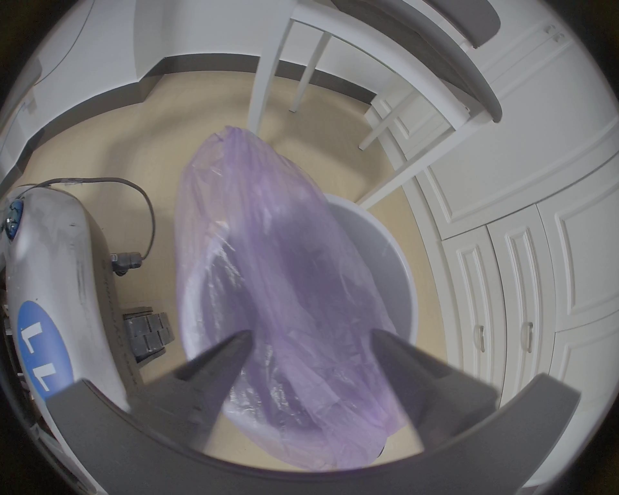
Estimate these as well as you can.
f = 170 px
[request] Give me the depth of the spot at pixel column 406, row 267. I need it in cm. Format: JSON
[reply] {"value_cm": 18}
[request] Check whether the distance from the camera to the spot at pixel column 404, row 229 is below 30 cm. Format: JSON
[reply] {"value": false}
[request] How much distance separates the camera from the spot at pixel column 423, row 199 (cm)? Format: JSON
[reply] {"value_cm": 59}
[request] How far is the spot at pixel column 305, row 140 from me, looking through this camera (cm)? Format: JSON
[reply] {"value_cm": 52}
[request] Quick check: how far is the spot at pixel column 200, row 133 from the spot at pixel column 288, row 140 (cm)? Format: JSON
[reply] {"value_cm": 28}
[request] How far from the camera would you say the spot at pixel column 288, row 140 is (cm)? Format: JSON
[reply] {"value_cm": 49}
